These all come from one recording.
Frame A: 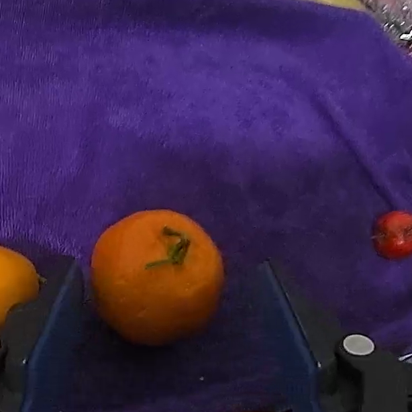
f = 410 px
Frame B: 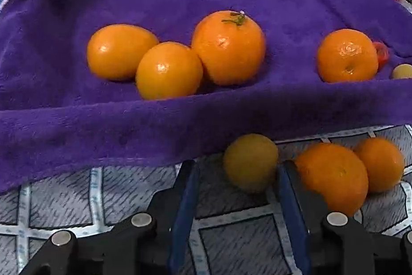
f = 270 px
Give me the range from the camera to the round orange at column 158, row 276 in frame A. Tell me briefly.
Approximately 115 mm.
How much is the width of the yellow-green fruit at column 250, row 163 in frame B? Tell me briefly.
About 24 mm.
